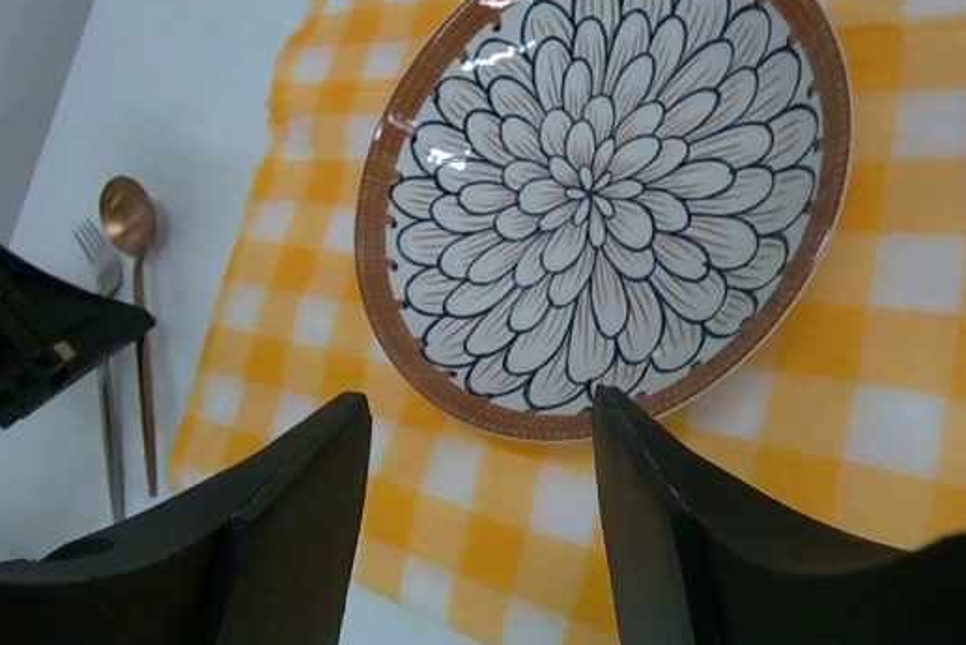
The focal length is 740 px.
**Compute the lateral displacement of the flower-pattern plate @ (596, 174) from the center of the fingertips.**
Right 4.3 centimetres.

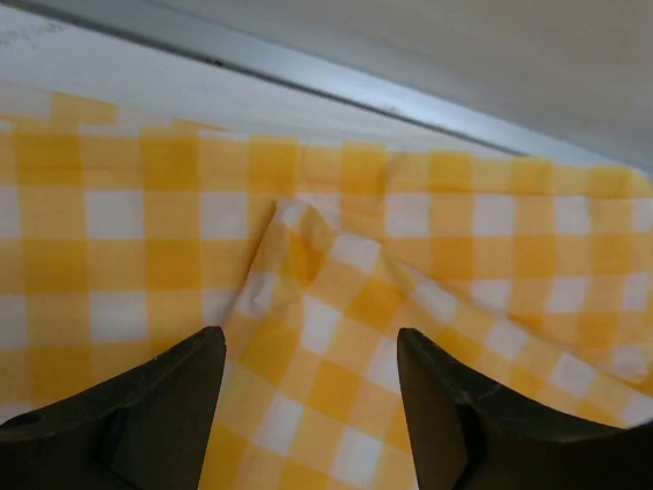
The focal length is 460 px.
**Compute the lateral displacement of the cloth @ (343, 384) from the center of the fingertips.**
Right 1.1 centimetres.

